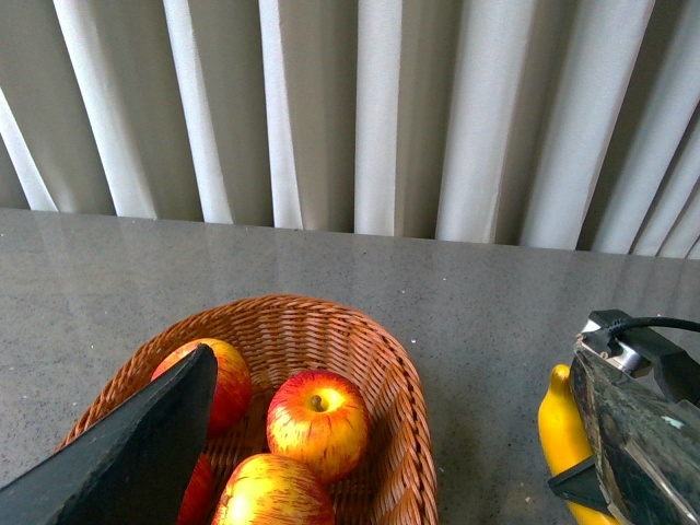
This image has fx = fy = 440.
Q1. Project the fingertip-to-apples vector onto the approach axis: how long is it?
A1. 11.5 cm

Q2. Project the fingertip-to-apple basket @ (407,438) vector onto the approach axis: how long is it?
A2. 11.4 cm

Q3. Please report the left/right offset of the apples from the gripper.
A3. 2.9 cm left

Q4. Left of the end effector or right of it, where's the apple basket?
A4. Right

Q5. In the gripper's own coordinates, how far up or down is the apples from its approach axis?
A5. 15.5 cm down

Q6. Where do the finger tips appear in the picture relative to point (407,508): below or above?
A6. Above

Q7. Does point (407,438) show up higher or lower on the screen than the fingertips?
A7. Lower

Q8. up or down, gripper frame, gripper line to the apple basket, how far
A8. 16.9 cm down

